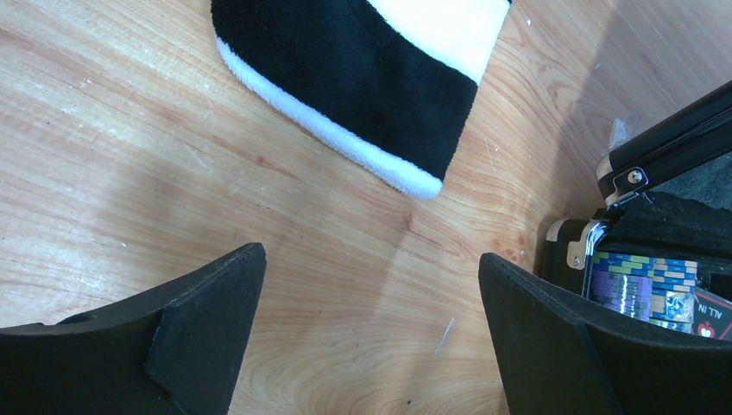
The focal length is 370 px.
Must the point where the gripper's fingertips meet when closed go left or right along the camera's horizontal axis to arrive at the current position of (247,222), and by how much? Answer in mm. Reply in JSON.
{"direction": "left", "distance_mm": 52}

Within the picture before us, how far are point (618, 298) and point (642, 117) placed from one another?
0.487 feet

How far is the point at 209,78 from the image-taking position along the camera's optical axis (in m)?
0.15

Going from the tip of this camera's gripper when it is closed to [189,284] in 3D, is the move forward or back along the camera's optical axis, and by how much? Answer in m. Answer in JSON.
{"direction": "back", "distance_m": 0.049}

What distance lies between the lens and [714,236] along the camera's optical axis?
0.23 metres

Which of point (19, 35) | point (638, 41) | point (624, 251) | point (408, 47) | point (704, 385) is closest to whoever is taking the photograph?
point (704, 385)

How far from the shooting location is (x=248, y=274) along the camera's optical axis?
0.13m

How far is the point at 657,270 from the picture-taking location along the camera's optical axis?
8.45 inches

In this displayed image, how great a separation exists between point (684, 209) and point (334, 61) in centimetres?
21.8

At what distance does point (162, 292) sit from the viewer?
0.308 feet

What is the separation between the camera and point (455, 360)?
0.668ft

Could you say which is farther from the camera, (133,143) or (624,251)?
(624,251)

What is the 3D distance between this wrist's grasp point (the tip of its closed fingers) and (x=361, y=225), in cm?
3.0

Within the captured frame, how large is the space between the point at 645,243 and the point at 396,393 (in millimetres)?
162

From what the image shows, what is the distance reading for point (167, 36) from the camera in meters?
0.14

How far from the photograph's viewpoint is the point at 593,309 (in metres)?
0.09

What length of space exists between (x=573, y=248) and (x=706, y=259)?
0.10 metres

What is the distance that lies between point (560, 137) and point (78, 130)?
24.3cm

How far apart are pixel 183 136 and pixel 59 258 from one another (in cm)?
6.0

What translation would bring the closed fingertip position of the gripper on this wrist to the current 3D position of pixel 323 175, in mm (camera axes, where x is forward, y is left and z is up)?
(19, 21, 35)

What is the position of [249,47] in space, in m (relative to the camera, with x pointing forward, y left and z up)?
(0.137, 0.046, 0.061)

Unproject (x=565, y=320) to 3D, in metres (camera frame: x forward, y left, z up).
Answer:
(0.082, -0.043, -0.024)

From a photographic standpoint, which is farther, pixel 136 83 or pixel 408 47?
pixel 408 47

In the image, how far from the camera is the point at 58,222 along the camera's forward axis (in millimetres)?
129

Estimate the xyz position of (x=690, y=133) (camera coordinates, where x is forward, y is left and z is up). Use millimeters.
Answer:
(157, -136, 33)

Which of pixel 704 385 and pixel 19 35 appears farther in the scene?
pixel 19 35

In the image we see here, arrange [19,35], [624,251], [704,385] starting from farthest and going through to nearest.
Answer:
1. [624,251]
2. [19,35]
3. [704,385]
